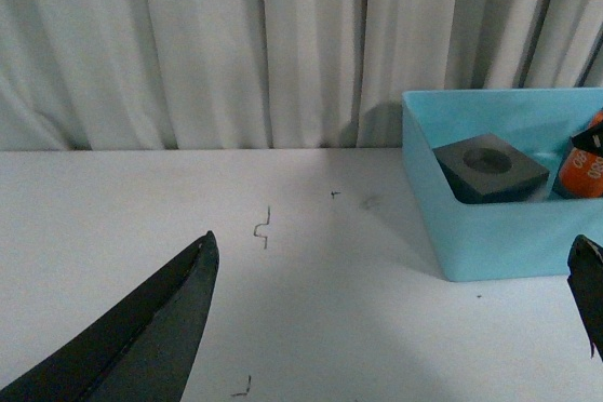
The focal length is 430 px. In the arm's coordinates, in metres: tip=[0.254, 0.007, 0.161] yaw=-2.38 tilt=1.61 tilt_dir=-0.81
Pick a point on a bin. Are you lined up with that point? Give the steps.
Bin: pixel (509, 241)
Where the gripper would land if lowered straight down: below the picture
Offset right in the picture ≈ 0.145 m
Offset up in the picture ≈ 0.219 m
Picture right, in the arm's axes = (cos(yaw), sin(yaw)) = (cos(-2.38), sin(-2.38)) = (-0.724, -0.690)
Picture up, in the arm's axes = (-sin(yaw), cos(yaw)) = (0.690, -0.724)
Move = offset right * picture right + offset up * picture up = 0.145 * (-0.724, -0.690) + 0.219 * (0.690, -0.724) = (0.046, -0.259) m
Target = tip + move = (0.254, 0.007) + (0.046, -0.259) = (0.300, -0.252) m
Distance to move = sqrt(0.046^2 + (-0.259)^2) = 0.263 m
Lined up (within 0.02 m)? 0.263 >= 0.02, so no
